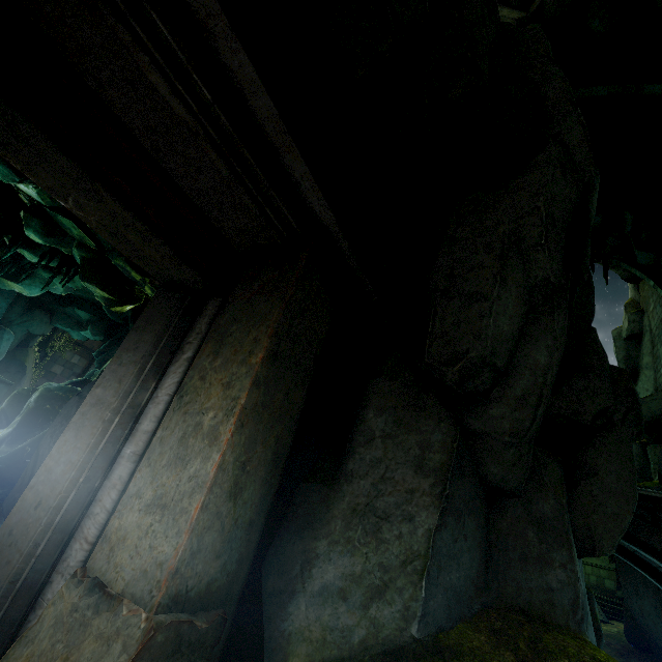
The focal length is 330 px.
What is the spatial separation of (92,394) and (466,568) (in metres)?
3.35

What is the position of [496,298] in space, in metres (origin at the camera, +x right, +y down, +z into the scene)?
(1.35, -0.26, 2.69)

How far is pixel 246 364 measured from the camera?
6.77ft

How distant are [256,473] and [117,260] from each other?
14177 mm

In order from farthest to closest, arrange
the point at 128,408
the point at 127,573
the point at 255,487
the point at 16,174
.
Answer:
the point at 16,174
the point at 128,408
the point at 255,487
the point at 127,573

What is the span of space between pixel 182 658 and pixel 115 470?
134cm

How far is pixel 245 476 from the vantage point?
193 cm

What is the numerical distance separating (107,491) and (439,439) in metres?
2.57

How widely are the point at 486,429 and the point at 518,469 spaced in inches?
17.4

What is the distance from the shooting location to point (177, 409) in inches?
83.3

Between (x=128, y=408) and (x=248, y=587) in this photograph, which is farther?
(x=128, y=408)

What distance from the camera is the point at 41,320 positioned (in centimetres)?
2512

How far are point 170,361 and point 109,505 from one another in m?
1.15

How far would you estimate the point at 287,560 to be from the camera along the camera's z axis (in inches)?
97.8

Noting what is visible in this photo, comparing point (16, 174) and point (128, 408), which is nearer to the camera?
point (128, 408)

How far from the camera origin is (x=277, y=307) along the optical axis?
2.24 m

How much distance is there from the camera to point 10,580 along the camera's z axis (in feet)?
6.96

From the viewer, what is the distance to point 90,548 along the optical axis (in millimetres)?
2153

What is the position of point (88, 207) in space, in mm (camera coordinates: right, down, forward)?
(-1840, -931, 2515)

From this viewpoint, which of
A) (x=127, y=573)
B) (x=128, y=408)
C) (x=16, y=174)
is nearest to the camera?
(x=127, y=573)

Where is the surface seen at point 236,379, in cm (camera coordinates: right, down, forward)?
(-58, 30, 203)

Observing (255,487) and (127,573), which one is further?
(255,487)

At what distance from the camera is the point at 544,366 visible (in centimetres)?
279
